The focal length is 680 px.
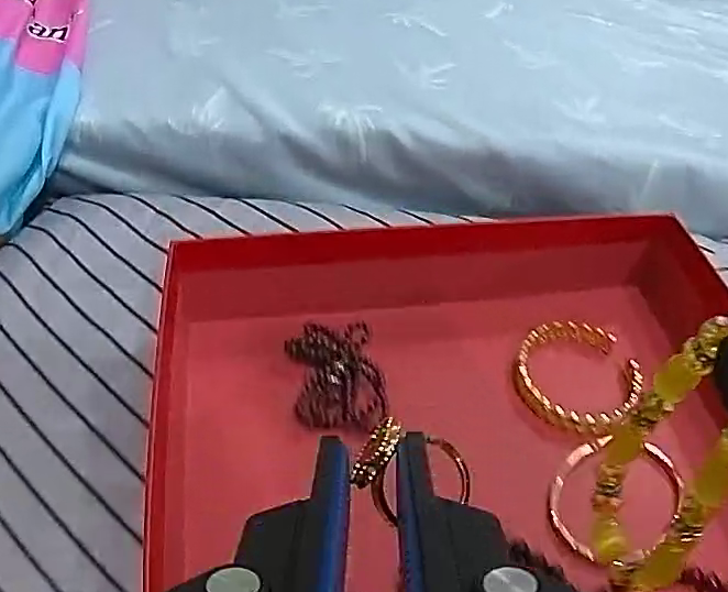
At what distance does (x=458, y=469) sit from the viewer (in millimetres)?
250

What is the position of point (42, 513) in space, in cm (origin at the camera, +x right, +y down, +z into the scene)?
(-12.4, 8.4, 23.1)

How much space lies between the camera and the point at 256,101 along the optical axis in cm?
37.6

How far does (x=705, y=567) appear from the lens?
8.79 inches

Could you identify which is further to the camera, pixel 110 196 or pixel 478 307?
pixel 110 196

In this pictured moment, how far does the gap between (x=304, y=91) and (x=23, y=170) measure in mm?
170

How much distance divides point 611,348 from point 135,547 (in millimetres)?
224

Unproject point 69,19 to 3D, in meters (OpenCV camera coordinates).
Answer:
(-0.216, -0.201, 0.433)

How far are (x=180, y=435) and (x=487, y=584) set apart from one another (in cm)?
19.6

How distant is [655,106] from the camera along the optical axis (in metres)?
0.41

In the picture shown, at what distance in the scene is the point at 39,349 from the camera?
0.29 metres

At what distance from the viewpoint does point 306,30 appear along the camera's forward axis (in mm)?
454

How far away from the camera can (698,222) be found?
371mm

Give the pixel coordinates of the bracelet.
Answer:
(662, 461)

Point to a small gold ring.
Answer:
(384,450)

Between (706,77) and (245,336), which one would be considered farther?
(706,77)

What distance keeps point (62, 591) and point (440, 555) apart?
18.5 cm

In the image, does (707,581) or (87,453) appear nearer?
(707,581)

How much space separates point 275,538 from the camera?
92mm
